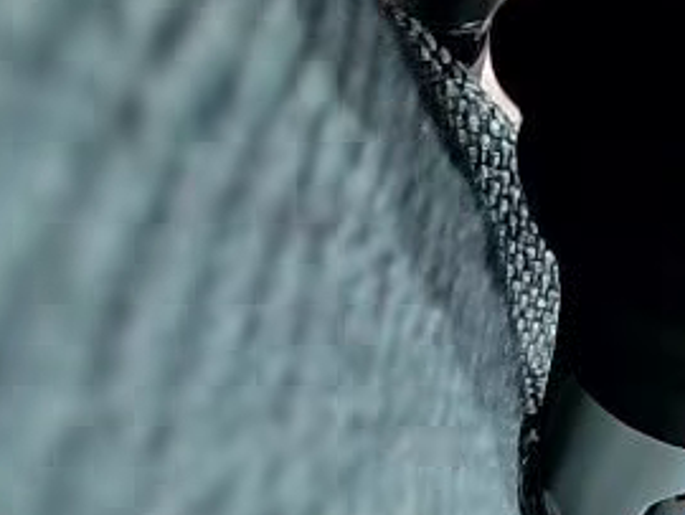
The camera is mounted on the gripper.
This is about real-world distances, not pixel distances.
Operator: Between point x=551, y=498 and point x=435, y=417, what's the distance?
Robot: 0.027 m
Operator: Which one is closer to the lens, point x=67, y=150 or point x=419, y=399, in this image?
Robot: point x=67, y=150
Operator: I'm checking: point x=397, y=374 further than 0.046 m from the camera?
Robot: yep
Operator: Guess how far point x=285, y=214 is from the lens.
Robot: 0.062 m
